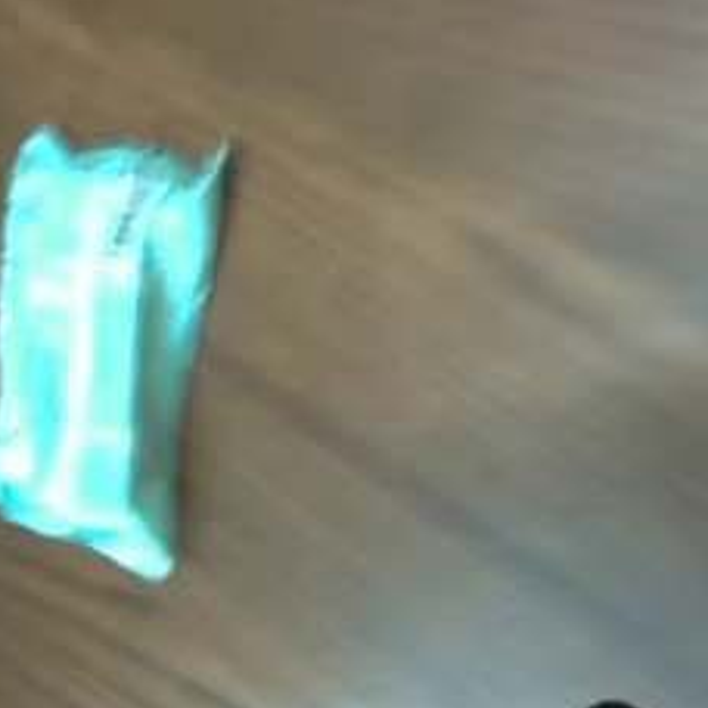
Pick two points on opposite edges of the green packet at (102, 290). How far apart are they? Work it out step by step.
Actual size ≈ 12.7 cm
Endpoints: (68, 539), (123, 143)
Size in pixels = √((123 - 68)² + (539 - 143)²) = 400 px
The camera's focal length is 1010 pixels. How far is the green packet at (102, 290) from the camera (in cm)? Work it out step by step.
Distance from the camera = focal length · actual size / size in pixels = 1010 · 12.7 / 400 = 32.1 cm
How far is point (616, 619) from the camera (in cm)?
24.8
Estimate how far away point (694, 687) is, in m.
0.24
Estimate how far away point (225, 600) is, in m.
0.32
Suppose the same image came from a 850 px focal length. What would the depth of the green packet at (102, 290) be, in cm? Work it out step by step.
Distance from the camera = focal length · actual size / size in pixels = 850 · 12.7 / 400 = 27.0 cm
